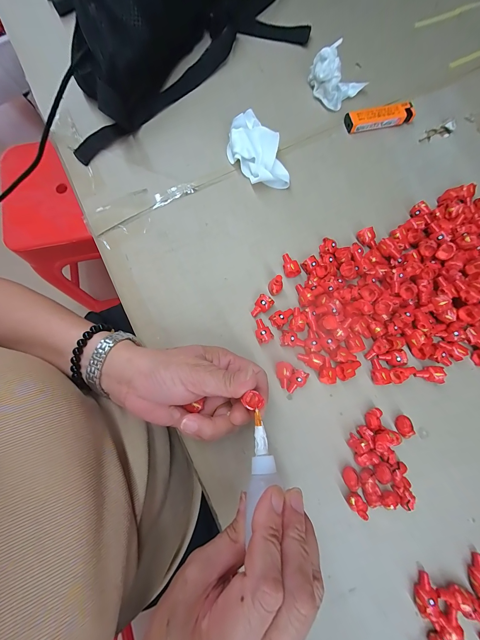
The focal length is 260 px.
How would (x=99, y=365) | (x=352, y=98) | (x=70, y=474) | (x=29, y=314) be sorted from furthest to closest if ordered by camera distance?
(x=352, y=98) > (x=29, y=314) > (x=99, y=365) > (x=70, y=474)

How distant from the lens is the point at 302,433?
0.257 metres

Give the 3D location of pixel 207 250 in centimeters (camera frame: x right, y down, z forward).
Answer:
(-3.6, -7.8, 29.1)

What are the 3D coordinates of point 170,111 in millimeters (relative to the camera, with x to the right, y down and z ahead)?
(-88, -265, 331)

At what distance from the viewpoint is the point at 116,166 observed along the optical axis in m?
0.310

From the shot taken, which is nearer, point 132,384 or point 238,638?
point 238,638

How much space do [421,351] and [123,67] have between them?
0.436 metres

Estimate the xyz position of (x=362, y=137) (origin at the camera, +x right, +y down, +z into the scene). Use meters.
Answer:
(0.150, -0.223, 0.320)

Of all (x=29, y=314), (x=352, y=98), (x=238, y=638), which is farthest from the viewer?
(x=352, y=98)

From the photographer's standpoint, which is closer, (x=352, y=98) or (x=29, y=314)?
(x=29, y=314)

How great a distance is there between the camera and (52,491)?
181 mm

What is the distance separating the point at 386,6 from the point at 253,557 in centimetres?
63.7

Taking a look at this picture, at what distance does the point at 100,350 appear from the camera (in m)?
0.232

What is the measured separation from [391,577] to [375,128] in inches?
18.74

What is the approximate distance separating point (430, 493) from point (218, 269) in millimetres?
300

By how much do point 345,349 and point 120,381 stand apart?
214 mm

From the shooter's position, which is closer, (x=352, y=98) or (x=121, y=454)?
(x=121, y=454)

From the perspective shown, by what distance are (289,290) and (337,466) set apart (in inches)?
7.15

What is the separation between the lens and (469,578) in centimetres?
23.2

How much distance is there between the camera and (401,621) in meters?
0.232

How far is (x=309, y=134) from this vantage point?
321 mm

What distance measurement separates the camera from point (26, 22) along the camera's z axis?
463 millimetres

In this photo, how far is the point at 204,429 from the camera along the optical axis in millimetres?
205
